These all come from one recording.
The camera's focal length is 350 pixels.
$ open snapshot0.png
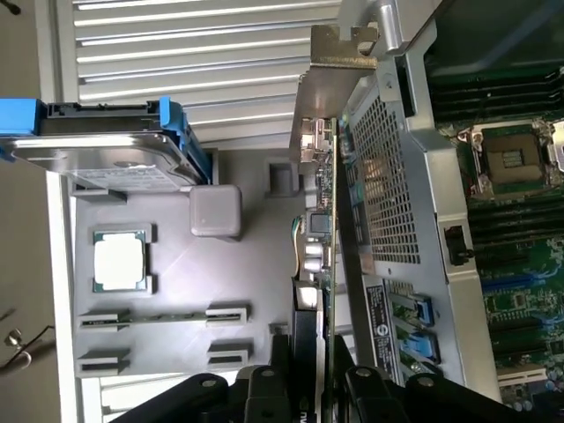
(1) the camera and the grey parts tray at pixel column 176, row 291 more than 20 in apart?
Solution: no
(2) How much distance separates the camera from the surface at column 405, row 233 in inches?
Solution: 8.4
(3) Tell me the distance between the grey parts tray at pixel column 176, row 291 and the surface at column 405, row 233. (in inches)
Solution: 8.4
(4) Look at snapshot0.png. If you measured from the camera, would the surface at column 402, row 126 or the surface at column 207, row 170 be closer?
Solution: surface at column 402, row 126
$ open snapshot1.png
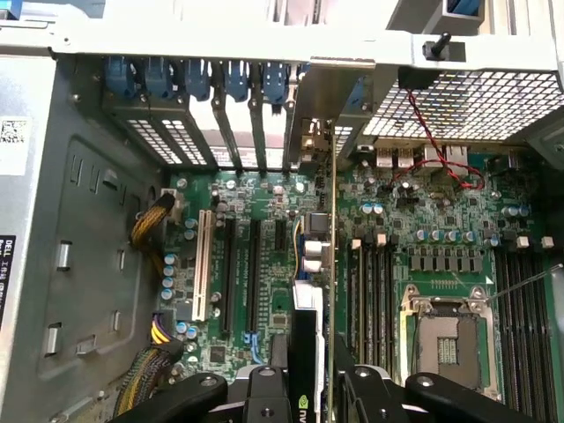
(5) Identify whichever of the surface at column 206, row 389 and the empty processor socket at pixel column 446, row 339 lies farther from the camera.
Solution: empty processor socket at pixel column 446, row 339
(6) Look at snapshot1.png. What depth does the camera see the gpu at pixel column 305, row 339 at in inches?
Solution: 4.5
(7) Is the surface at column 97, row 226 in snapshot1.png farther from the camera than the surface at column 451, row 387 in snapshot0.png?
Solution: yes
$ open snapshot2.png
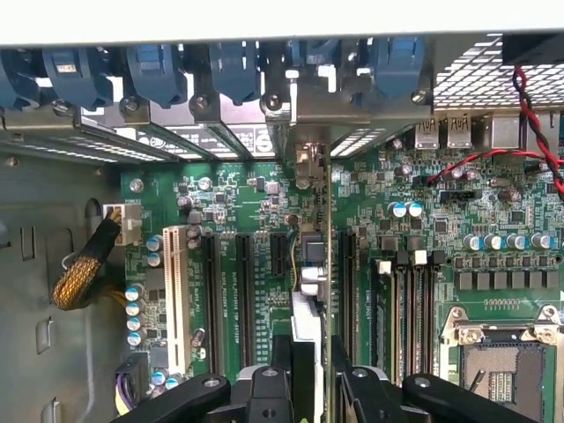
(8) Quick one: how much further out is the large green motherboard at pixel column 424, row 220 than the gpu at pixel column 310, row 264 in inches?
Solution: 1.9
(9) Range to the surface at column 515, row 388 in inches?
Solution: 8.3
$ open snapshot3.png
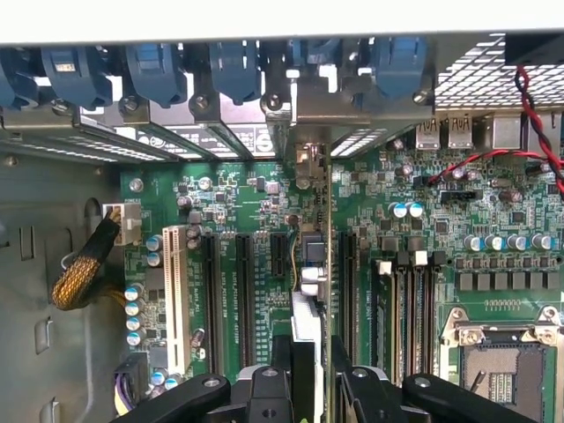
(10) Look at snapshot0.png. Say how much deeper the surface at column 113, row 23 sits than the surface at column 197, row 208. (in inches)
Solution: 6.5
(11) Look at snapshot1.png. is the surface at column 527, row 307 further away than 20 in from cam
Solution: no
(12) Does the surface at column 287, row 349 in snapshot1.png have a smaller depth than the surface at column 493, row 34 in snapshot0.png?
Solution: yes
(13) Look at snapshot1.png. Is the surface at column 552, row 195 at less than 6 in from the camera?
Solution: no
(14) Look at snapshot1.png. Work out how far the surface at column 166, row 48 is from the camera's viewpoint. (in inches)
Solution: 5.9
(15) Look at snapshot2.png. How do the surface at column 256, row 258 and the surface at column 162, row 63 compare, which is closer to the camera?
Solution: surface at column 162, row 63
